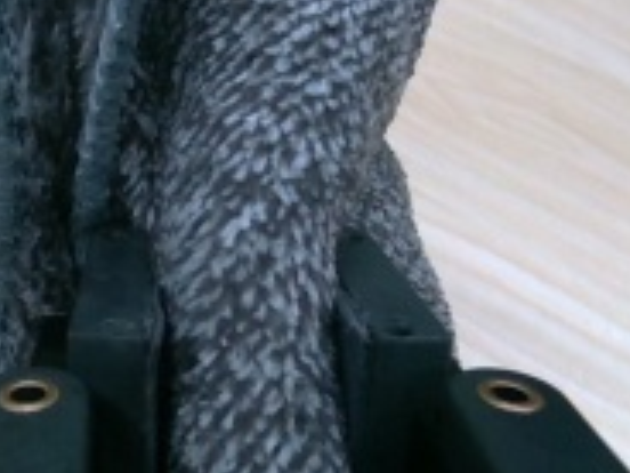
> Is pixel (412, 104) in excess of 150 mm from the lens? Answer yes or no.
Yes
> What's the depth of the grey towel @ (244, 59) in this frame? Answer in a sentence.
The z-distance from the camera to the grey towel @ (244, 59) is 81 mm.
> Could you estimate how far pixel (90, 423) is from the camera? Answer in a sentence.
Pixel (90, 423) sits 64 mm from the camera.
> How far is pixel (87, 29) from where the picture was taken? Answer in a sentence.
The camera sees pixel (87, 29) at a depth of 83 mm.
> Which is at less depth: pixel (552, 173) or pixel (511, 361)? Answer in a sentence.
Looking at pixel (552, 173) and pixel (511, 361), the camera sits closer to pixel (511, 361).
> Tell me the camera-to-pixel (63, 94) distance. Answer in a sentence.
From the viewpoint of this photo, pixel (63, 94) is 84 mm away.
